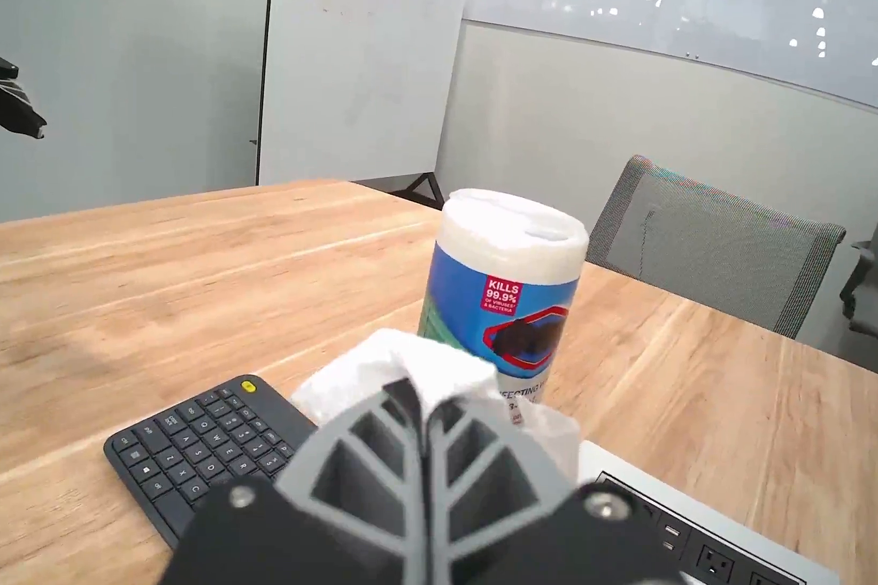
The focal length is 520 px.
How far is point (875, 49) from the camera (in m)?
1.782
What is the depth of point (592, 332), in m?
0.686
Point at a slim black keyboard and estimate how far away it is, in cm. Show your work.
Location: (240, 430)
Opposite edges: (134, 497), (283, 396)
Size in pixels = √((283 − 134)² + (497 − 396)²) = 180 px
True size ≈ 13.6 cm
Depth = focal length × true size / size in pixels = 520 × 13.6 / 180 = 39.3 cm
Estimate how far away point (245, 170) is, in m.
2.365
